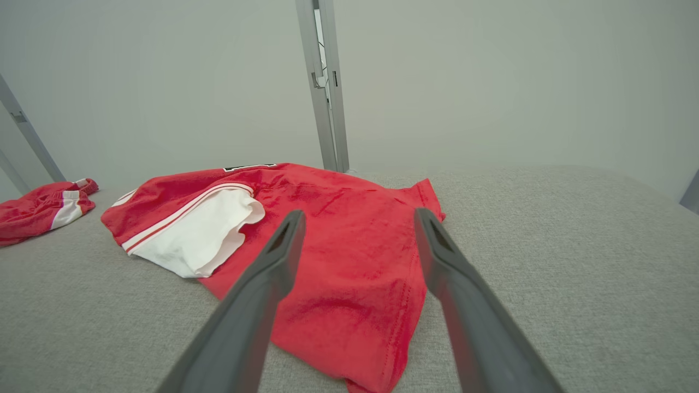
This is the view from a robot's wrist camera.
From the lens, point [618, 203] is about 323 mm away.
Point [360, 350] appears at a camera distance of 180 mm.
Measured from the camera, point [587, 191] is 351 mm away.
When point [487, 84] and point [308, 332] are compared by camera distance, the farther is point [487, 84].
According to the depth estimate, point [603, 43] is 549 mm from the camera.
